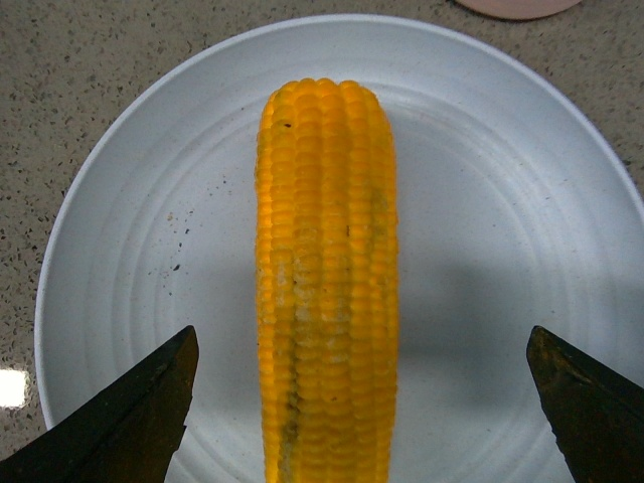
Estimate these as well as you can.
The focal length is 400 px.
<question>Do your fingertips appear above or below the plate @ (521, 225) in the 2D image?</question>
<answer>Below</answer>
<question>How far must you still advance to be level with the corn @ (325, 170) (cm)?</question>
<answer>4.0 cm</answer>
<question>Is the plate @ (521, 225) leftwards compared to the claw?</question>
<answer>No</answer>
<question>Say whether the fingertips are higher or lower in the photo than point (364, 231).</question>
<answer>Lower</answer>
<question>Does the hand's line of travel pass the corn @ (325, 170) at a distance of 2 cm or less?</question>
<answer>No</answer>
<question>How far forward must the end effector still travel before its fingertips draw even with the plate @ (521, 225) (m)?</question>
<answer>0.070 m</answer>
